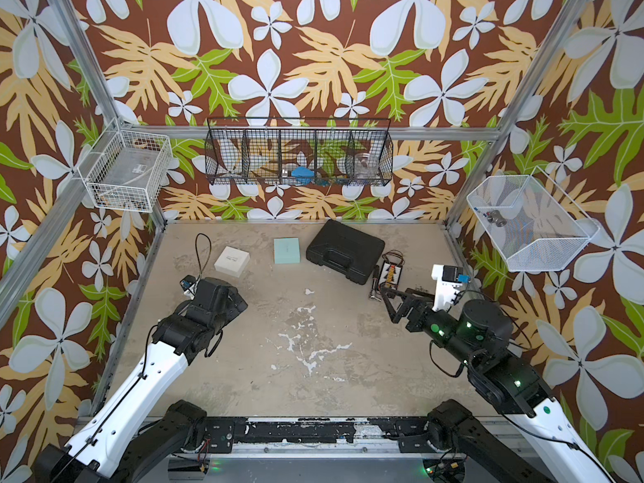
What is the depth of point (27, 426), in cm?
62.4
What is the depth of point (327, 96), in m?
0.878
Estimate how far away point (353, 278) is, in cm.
103.2
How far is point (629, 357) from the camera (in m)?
0.585
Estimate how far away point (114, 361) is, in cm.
92.5
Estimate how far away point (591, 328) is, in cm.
66.0
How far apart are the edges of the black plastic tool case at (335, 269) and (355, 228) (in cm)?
17.8
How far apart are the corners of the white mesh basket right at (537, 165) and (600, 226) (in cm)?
24.5
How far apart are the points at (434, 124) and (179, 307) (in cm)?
91.5
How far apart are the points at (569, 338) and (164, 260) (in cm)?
122.6
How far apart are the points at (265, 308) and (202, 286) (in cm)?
43.4
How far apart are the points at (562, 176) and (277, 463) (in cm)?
98.8
